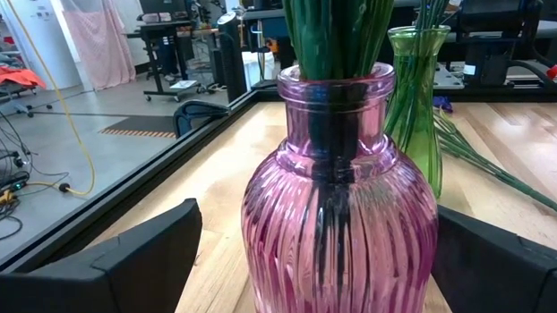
distance from the spot at (539, 94) to the pink vase at (341, 220)	49.2 centimetres.
the pink vase at (341, 220) depth (from camera)	7.5 centimetres.
the spot at (414, 173) distance from viewpoint	8.8 centimetres.
